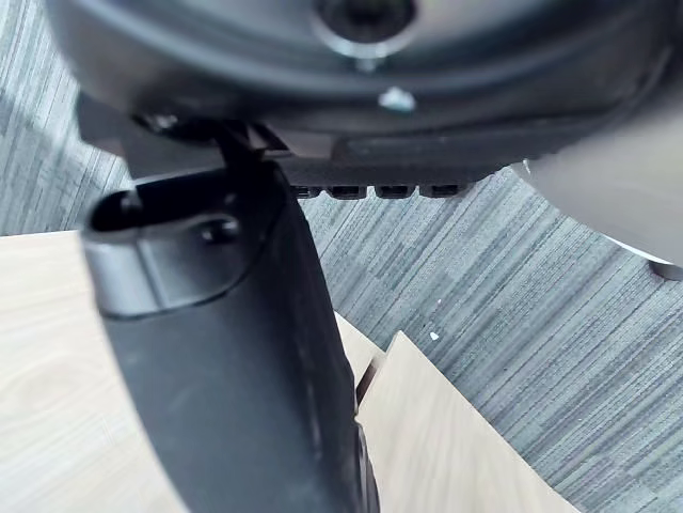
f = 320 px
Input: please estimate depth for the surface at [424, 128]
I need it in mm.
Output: 49 mm
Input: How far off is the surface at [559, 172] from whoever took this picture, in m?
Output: 0.084 m
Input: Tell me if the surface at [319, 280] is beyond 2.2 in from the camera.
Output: yes
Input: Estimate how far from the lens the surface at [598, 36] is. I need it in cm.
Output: 3.8 cm
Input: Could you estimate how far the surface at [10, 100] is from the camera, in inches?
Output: 37.4 in
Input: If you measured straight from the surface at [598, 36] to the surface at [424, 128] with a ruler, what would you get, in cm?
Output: 2.2 cm
